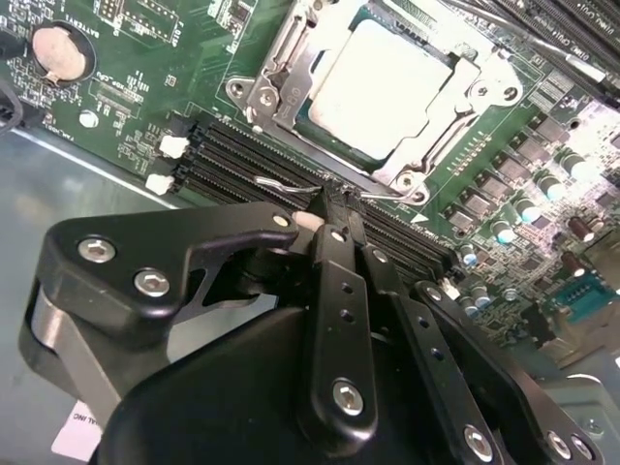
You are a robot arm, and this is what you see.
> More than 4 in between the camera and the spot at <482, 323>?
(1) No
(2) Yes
2
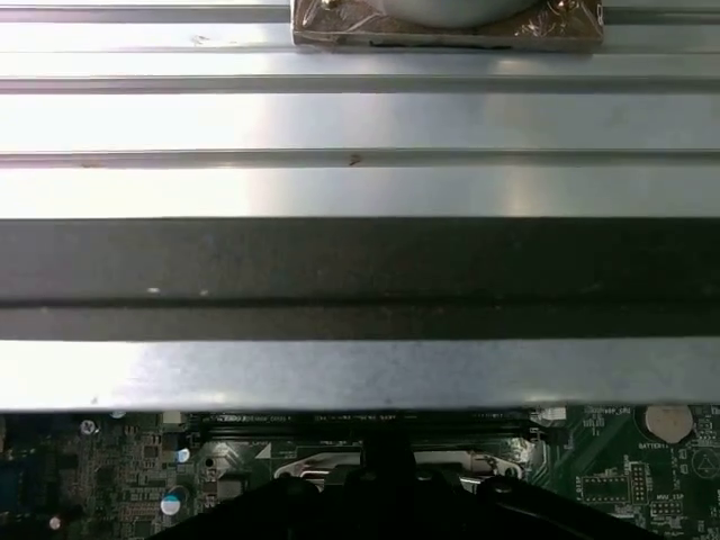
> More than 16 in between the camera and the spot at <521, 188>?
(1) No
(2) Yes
1
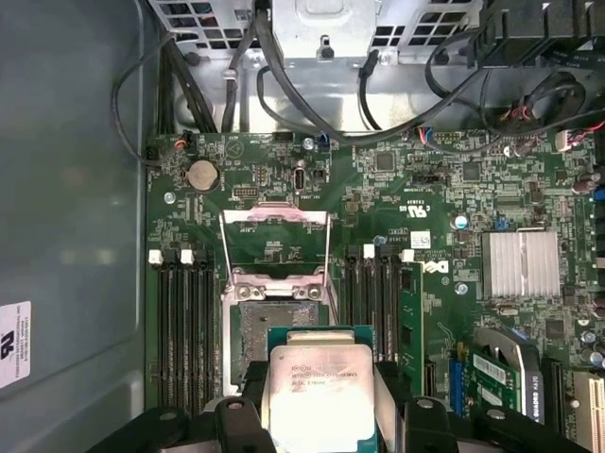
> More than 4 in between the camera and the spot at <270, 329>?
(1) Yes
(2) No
1
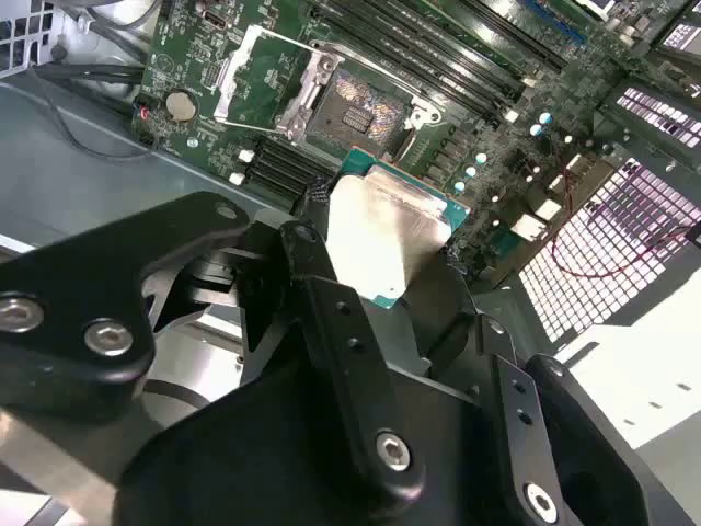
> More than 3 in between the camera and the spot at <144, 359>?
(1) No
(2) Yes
1
